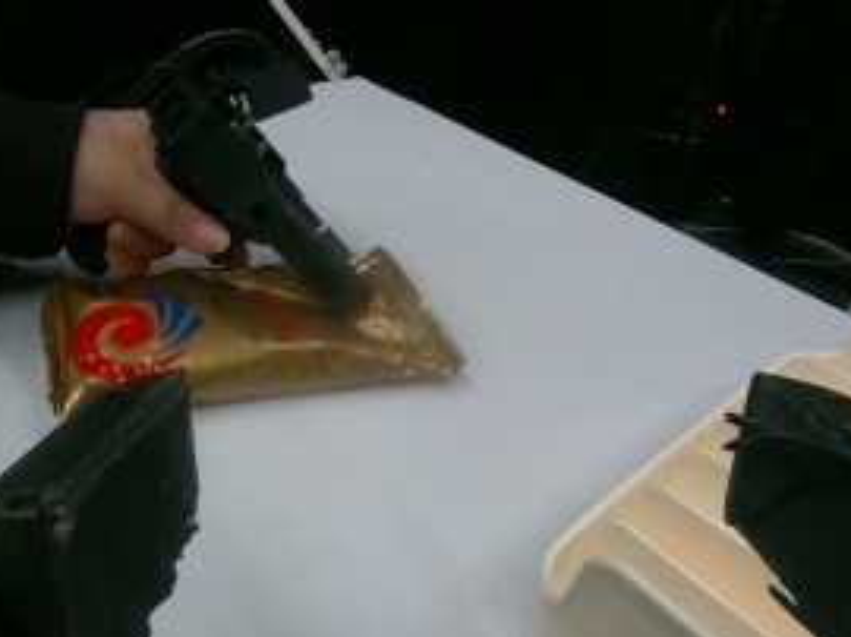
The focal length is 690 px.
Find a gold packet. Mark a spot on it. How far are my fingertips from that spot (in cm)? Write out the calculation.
Where the fingertips would meet: pixel (446, 430), depth ≈ 11.2 cm
Gold packet: pixel (234, 323), depth ≈ 32.1 cm
Ahead = object depth - fingertip depth = 32.1 - 11.2 = 20.9 cm
Right of the fingertips ≈ -8.2 cm
Down from the fingertips ≈ -3.5 cm
Straight-line distance = √(ahead² + right² + down²) = √(20.9² + (-8.2)² + (-3.5)²) = 22.7 cm
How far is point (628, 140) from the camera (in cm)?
159.7
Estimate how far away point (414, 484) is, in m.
0.303
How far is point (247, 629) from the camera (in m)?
0.242
